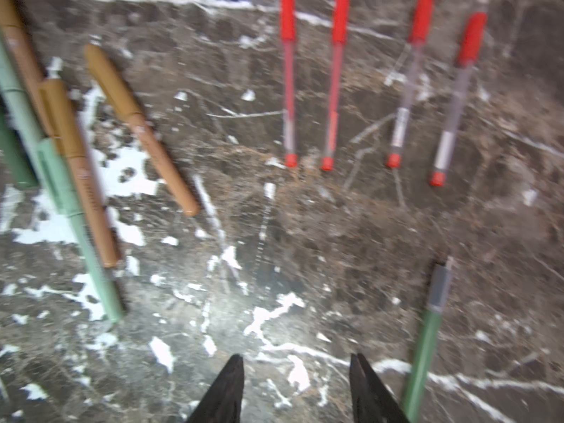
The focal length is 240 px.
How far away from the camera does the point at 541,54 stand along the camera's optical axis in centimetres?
16.2

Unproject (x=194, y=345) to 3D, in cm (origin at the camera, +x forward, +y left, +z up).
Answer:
(18.8, 6.8, -9.8)

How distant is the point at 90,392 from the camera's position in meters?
0.197

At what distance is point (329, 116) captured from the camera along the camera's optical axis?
17.1cm

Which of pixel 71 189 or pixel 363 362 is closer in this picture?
pixel 363 362

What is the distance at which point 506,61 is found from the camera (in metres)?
0.164

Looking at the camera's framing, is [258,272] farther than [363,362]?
Yes

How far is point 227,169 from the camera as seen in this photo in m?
0.184

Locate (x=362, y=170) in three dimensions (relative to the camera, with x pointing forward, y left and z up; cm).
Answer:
(17.4, -6.1, 2.8)

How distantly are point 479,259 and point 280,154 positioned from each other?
0.165 meters

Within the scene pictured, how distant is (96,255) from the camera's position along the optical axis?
0.186 metres

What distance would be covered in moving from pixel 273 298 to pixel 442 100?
0.186 m

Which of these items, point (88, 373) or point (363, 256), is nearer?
point (363, 256)

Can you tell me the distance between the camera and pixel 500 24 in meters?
0.164

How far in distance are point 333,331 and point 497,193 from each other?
153mm

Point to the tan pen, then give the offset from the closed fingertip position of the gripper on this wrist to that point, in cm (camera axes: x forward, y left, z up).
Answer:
(137, 125), offset (8.4, 11.1, 11.0)

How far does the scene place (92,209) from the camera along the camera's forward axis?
0.185m

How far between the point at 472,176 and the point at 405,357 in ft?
0.444
